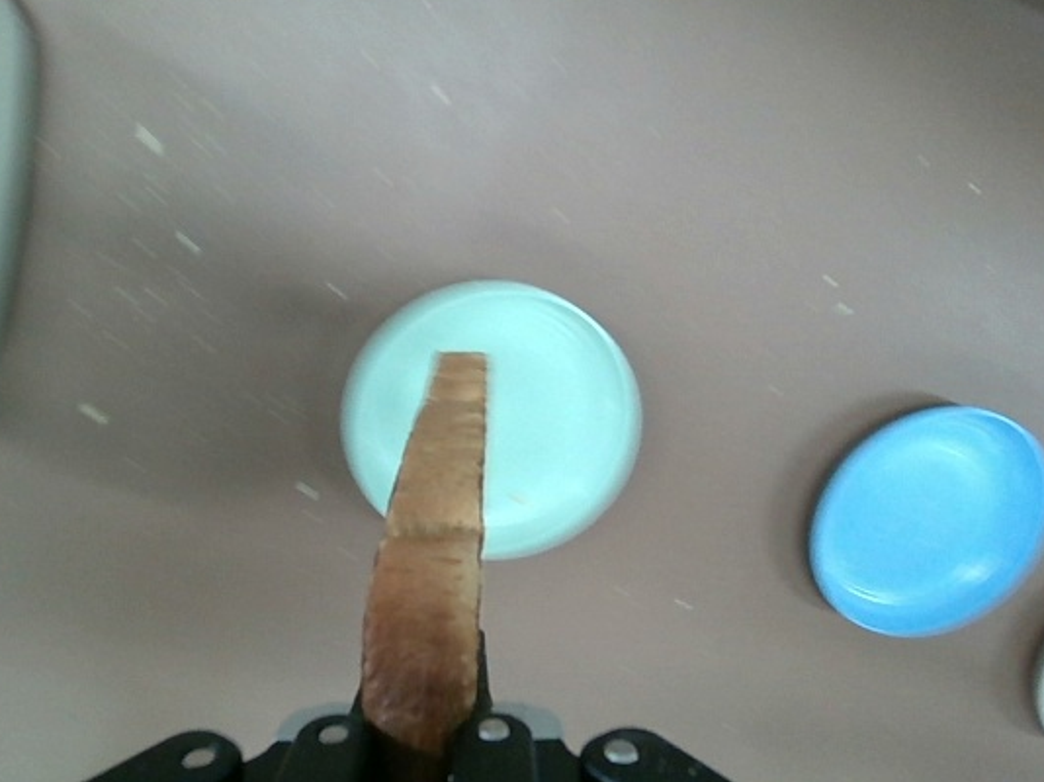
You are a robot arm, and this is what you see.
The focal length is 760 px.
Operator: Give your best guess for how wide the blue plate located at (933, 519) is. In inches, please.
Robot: 7.7 in.
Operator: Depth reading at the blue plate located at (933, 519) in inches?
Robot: 23.8 in.
